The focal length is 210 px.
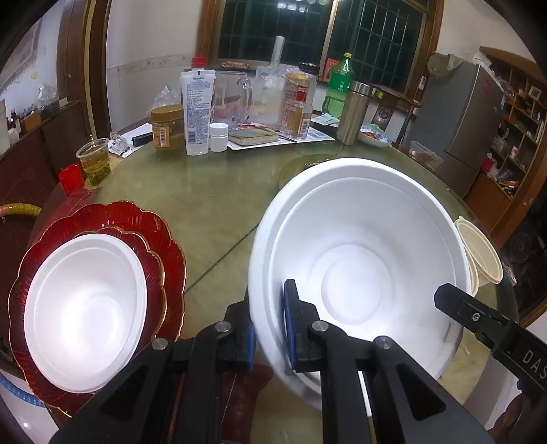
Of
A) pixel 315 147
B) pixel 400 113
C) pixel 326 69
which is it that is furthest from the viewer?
pixel 326 69

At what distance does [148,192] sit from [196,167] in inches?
4.12

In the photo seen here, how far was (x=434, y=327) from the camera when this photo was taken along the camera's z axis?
0.102m

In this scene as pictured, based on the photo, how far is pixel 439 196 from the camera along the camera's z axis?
48.3 centimetres

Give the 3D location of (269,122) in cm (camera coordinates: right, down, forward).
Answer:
(-0.5, -27.9, 49.0)

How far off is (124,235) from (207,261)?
10.1 cm

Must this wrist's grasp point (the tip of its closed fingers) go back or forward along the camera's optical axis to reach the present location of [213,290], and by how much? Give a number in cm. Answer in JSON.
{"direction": "forward", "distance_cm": 8.1}

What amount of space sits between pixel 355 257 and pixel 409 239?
47mm

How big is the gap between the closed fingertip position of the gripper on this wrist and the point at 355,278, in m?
0.064

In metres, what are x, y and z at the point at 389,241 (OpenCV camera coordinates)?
(0.092, 0.008, 0.146)

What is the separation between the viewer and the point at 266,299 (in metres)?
0.087

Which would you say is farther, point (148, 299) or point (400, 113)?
point (400, 113)

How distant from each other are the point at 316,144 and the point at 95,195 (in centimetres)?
49.4

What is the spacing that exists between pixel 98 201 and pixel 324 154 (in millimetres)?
468

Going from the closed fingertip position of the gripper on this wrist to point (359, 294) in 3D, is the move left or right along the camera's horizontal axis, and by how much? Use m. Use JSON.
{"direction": "right", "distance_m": 0.065}

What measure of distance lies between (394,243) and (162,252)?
0.605 feet

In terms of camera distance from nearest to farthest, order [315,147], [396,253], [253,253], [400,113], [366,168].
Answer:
[253,253] → [366,168] → [396,253] → [315,147] → [400,113]

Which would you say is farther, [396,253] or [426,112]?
[426,112]

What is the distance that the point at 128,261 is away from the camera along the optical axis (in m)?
0.126

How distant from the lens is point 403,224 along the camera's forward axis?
0.448ft

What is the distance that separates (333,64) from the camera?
1175 mm

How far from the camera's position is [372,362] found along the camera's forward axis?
6.0 centimetres

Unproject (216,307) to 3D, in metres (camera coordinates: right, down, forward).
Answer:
(-0.056, 0.077, 0.199)

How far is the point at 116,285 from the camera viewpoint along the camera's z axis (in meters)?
0.139

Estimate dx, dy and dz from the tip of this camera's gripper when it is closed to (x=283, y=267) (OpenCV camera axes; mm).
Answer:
(7, -14, -11)

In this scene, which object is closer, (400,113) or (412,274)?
(412,274)

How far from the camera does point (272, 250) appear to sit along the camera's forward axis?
0.103 m
